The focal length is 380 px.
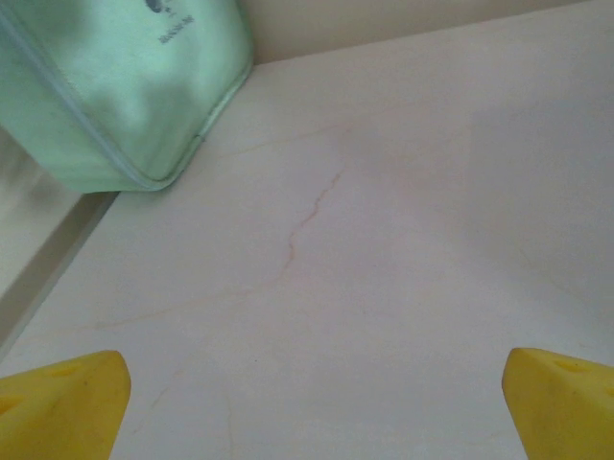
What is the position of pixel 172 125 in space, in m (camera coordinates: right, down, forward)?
(-0.115, -0.089, 0.319)

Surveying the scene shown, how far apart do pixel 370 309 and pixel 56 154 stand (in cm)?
25.7

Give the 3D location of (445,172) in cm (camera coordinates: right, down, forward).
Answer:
(9.2, -3.8, 25.2)

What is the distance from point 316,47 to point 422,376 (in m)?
0.407

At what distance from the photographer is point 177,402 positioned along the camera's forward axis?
7.43 inches

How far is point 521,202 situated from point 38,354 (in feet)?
1.013

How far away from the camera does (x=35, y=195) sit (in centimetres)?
34.8

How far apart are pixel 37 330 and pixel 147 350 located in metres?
0.094

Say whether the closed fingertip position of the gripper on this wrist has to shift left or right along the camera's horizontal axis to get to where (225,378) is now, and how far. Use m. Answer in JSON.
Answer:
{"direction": "left", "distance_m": 0.043}

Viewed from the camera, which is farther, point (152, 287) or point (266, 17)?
point (266, 17)

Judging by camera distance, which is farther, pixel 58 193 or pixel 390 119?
pixel 58 193

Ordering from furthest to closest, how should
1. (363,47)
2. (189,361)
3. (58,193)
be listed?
1. (363,47)
2. (58,193)
3. (189,361)

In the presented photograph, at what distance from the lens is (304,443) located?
0.529 feet

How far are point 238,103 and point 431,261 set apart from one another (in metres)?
0.284

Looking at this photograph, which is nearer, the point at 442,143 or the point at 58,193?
the point at 442,143

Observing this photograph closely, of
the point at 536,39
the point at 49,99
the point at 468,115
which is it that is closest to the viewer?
the point at 49,99

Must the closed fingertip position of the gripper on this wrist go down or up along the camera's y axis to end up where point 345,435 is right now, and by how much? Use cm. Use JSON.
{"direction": "down", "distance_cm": 5.3}

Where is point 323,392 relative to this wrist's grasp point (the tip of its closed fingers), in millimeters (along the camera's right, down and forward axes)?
(6, 41, 81)

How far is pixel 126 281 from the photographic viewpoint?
259 millimetres

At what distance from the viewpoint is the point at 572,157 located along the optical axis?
23.2 centimetres

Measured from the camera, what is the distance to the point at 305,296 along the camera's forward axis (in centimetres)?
21.2

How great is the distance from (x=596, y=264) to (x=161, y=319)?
23.7cm

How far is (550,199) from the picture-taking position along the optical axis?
215mm

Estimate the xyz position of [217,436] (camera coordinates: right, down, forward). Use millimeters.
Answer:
(-42, 96, 173)

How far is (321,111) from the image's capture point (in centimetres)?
34.6

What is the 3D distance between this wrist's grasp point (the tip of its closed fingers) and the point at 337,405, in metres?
0.088

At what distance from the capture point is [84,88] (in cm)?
24.4
